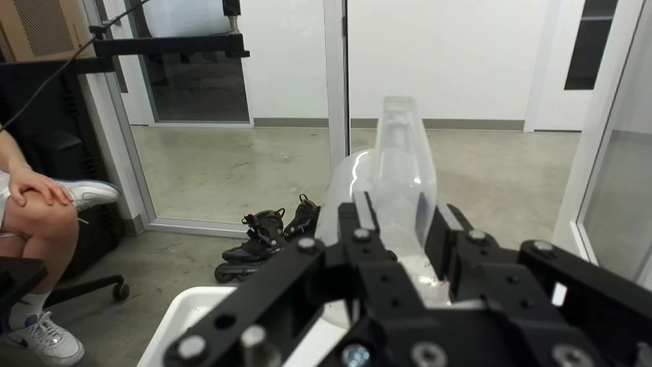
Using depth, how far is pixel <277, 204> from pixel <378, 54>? Just about 1.61 meters.
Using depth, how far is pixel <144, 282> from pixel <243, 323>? Just about 1.86 meters.
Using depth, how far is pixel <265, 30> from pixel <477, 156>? Just about 1.92 meters.
